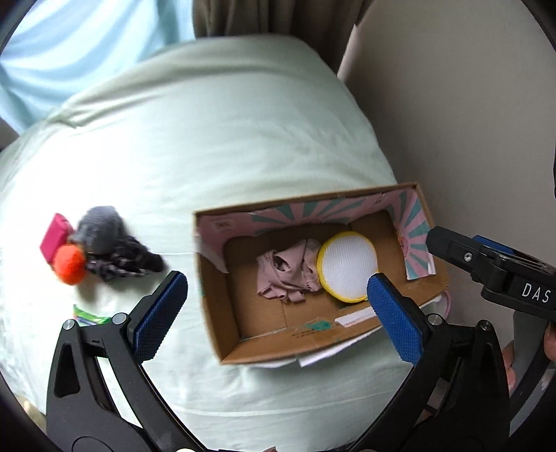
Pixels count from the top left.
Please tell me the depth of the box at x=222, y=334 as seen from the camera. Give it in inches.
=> It's about 8.0 in away.
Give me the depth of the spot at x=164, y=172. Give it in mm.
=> Estimated at 329 mm.
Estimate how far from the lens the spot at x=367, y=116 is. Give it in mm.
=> Roughly 603 mm from the viewpoint.
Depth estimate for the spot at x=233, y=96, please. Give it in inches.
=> Its depth is about 15.5 in.
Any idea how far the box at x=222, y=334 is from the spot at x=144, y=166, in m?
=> It comes to 0.314 m.
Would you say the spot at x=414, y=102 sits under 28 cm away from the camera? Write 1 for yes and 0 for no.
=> 0
